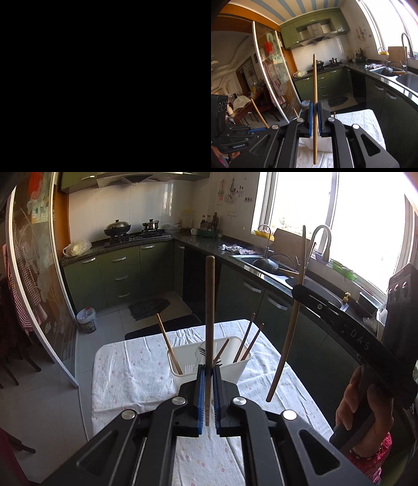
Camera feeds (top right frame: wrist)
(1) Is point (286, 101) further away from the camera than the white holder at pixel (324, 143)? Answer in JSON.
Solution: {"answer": true}
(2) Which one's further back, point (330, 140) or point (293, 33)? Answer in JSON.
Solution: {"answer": "point (293, 33)"}
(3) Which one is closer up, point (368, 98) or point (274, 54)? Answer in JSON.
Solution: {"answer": "point (368, 98)"}
